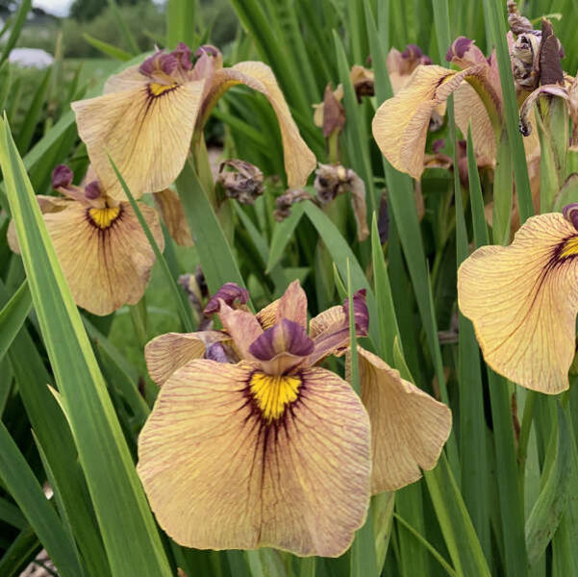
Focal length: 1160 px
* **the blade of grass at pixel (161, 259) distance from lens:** 20in.
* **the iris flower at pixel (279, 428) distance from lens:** 15in.
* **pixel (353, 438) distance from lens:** 14in.
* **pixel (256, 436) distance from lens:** 15in.
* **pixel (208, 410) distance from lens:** 15in.
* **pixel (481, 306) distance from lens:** 16in.
